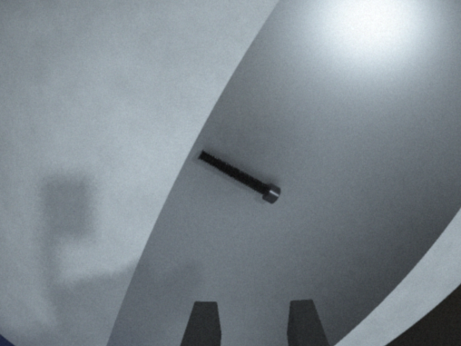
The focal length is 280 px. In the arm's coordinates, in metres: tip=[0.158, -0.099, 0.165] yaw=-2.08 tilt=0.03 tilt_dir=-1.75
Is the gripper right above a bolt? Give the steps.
Bolt: pixel (243, 177)
Going straight down, the gripper lands at: (248, 214)
Error right in the image ~ -0.003 m
Error up in the image ~ 0.030 m
Image right, in the arm's axes = (cos(yaw), sin(yaw)) = (cos(-2.08), sin(-2.08)) = (-0.487, -0.873)
Image up, in the arm's axes = (-sin(yaw), cos(yaw)) = (0.873, -0.487)
Move = error right * image right + error up * image up = -0.003 * (-0.487, -0.873) + 0.030 * (0.873, -0.487) = (0.028, -0.012) m
Goal = tip + move = (0.158, -0.099) + (0.028, -0.012) = (0.186, -0.111) m
Length of the move = sqrt(0.028**2 + (-0.012)**2) = 0.030 m
Lined up (within 0.02 m)? 0.030 >= 0.02, so no
